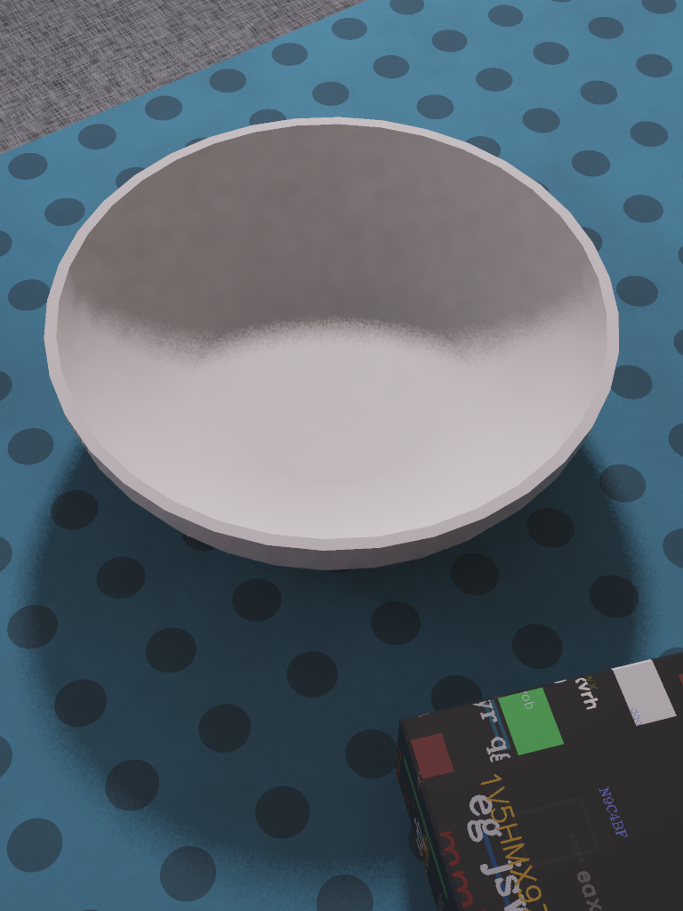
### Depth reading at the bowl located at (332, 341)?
388 mm

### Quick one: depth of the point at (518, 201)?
376 mm

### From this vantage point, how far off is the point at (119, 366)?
366 mm

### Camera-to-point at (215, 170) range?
386 mm

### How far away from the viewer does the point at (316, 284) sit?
398 mm

